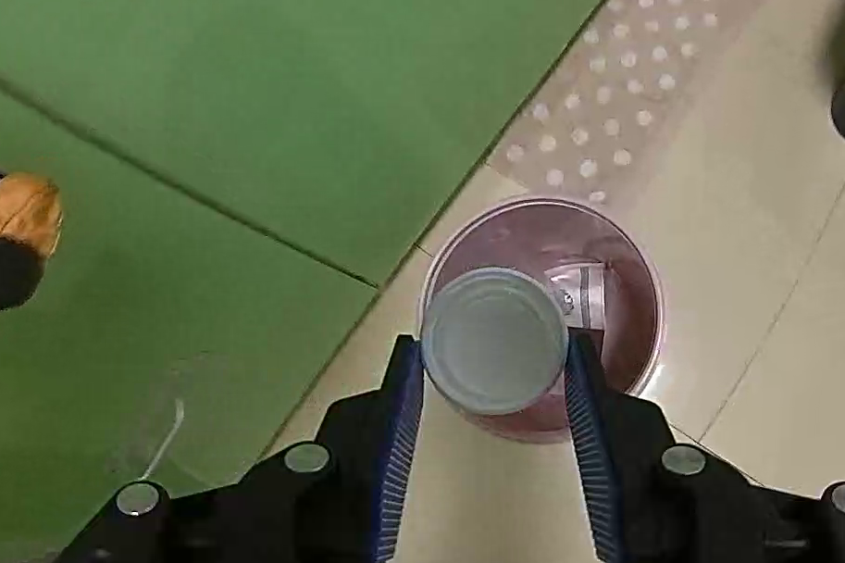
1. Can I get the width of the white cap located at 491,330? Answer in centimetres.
Approximately 3.3 centimeters
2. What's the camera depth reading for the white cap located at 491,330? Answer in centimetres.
Approximately 12.4 centimeters
